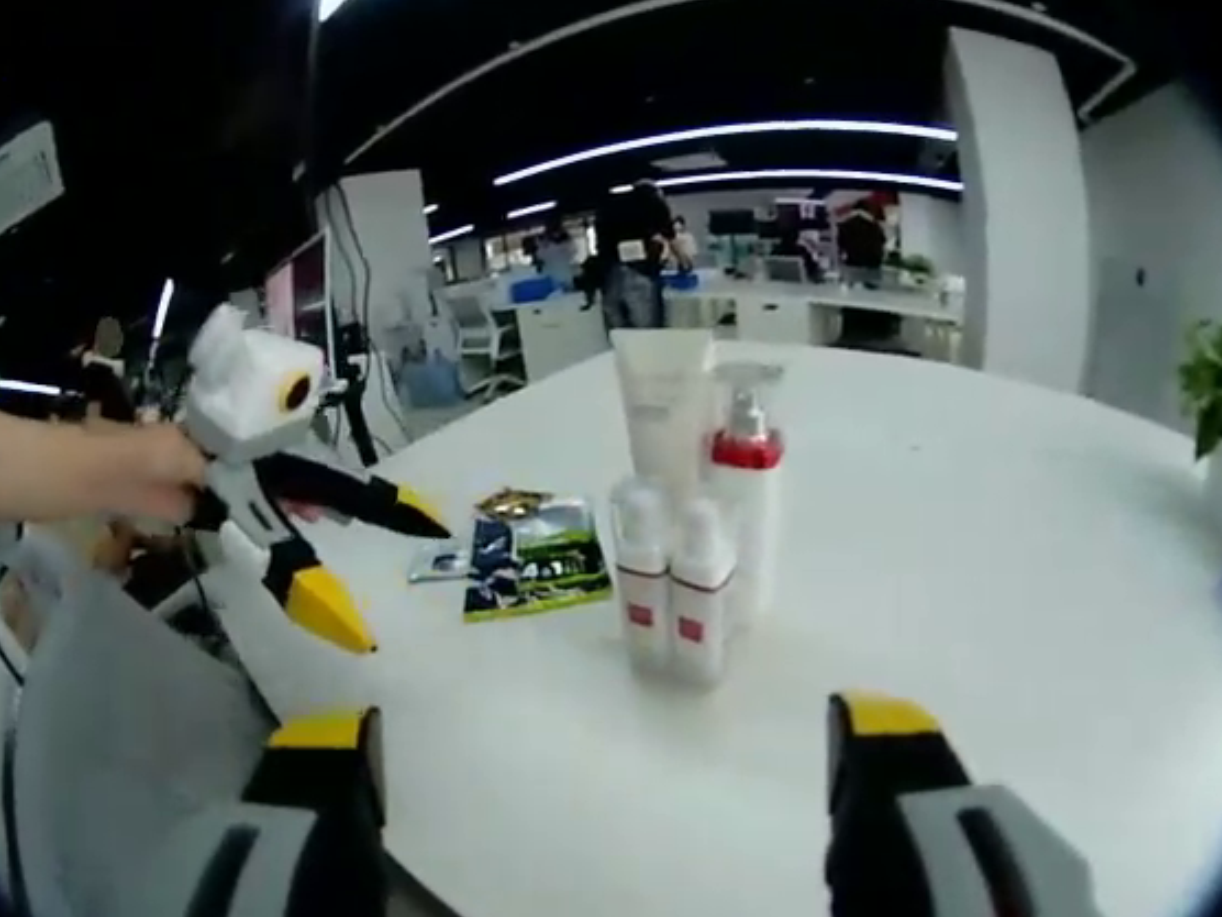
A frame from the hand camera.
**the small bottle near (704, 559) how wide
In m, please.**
approx. 0.028m

